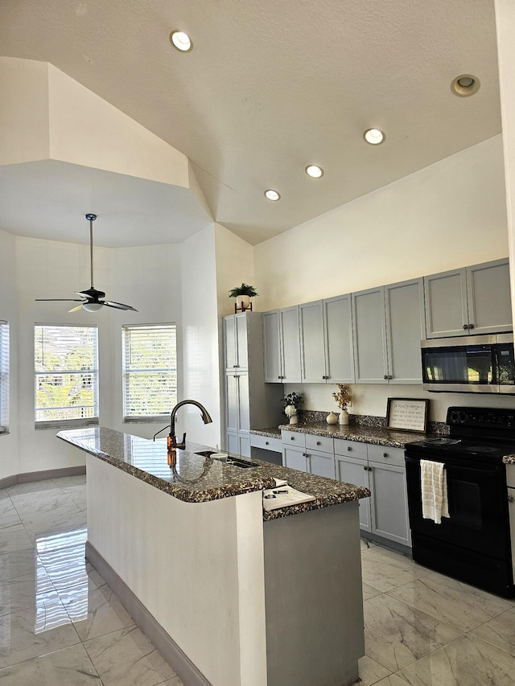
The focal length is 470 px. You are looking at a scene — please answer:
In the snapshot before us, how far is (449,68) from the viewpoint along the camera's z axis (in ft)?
9.98

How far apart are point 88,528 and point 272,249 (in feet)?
12.5

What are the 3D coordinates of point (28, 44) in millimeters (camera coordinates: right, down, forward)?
(-1820, -2373, 3748)

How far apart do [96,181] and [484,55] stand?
11.1 feet

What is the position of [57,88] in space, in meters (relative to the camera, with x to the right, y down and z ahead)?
(-1.70, -2.17, 4.01)

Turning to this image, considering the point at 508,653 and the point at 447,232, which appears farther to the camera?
the point at 447,232

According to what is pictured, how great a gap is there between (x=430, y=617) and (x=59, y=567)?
273cm

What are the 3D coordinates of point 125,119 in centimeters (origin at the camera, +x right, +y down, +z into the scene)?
(-122, -207, 437)

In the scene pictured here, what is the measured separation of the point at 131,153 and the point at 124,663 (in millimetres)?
4040

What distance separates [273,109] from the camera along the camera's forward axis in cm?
381

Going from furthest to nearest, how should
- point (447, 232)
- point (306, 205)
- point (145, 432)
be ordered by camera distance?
point (145, 432) → point (306, 205) → point (447, 232)

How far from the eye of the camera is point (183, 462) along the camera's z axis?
7.33ft

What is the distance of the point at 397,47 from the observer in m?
2.99

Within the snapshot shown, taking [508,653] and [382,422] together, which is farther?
[382,422]

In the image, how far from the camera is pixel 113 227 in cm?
610

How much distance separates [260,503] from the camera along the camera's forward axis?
1.88 m

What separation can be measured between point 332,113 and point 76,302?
4715 millimetres

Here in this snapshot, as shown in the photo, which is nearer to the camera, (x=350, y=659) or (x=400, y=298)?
(x=350, y=659)

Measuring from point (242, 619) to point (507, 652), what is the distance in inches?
60.9

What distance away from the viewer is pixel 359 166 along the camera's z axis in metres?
4.27

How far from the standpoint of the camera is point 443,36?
2840 mm

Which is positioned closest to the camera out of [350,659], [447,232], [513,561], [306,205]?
[350,659]

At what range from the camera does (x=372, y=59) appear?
313cm
